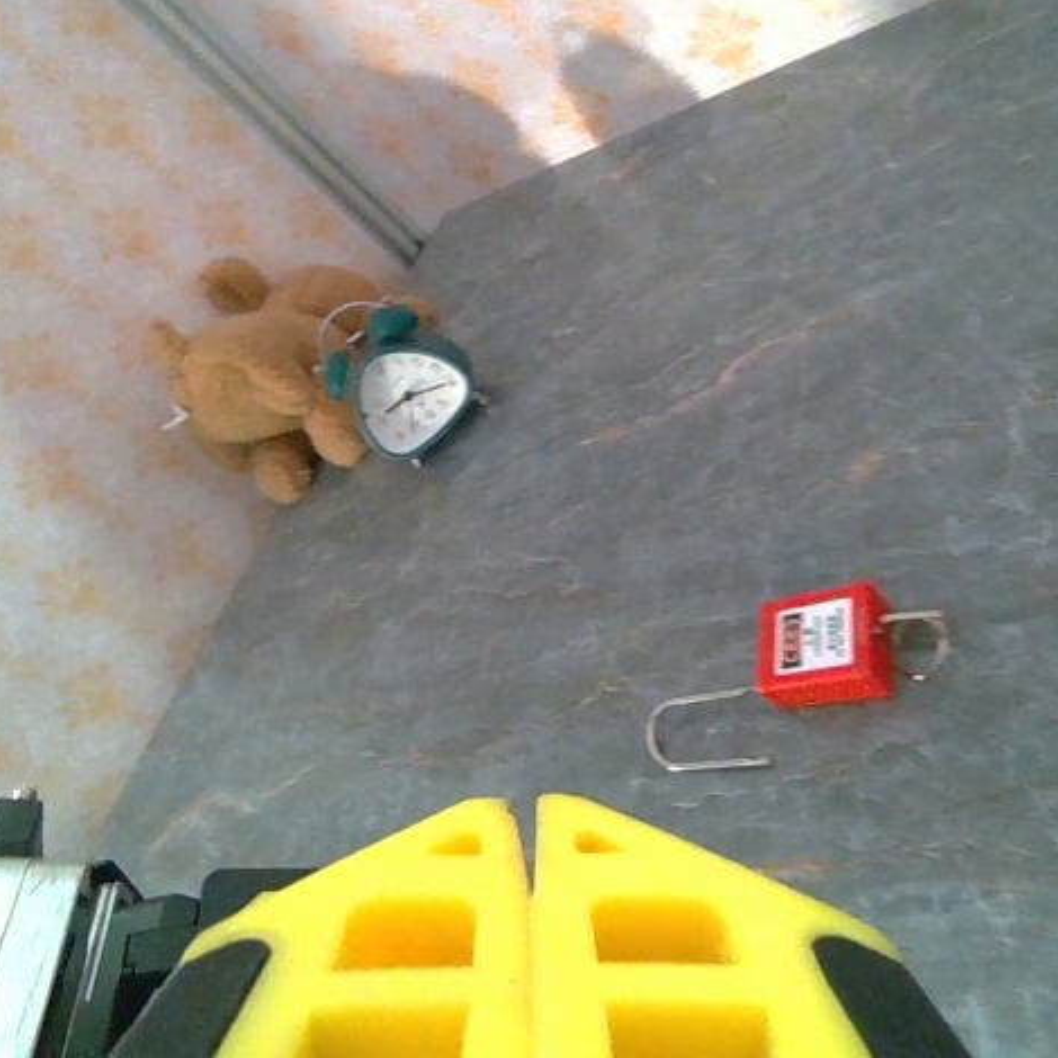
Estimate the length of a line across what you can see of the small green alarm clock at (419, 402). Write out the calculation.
True size ≈ 8.2 cm
Endpoints: (365, 345), (449, 433)
Apparent size = √((449 - 365)² + (433 - 345)²) = 122 px
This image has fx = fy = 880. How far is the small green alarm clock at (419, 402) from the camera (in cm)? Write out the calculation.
Depth = focal length × true size / apparent size = 880 × 8.2 / 122 = 59.1 cm
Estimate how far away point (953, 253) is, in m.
0.409
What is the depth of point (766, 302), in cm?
48.1
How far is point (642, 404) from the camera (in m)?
0.505
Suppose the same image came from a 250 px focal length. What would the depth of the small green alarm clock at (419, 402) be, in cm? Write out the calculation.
Depth = focal length × true size / apparent size = 250 × 8.2 / 122 = 16.8 cm
